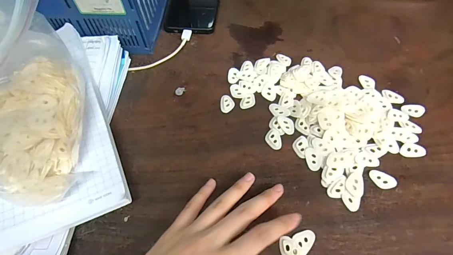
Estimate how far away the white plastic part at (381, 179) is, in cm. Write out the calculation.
Edges: (368, 173), (395, 186)
Actual size ≈ 3.1 cm
Size in pixels = √((395 - 368)² + (186 - 173)²) = 30 px
Focal length ≈ 290 px
Distance from the camera = focal length · actual size / size in pixels = 290 · 3.1 / 30 = 30.0 cm
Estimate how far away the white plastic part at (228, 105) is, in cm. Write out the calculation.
Edges: (226, 95), (226, 113)
Actual size ≈ 2.3 cm
Size in pixels = 113 - 95 = 18 px
Distance from the camera = focal length · actual size / size in pixels = 290 · 2.3 / 18 = 37.1 cm
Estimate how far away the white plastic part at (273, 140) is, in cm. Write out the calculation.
Edges: (273, 128), (273, 149)
Actual size ≈ 2.3 cm
Size in pixels = 149 - 128 = 21 px
Distance from the camera = focal length · actual size / size in pixels = 290 · 2.3 / 21 = 31.8 cm
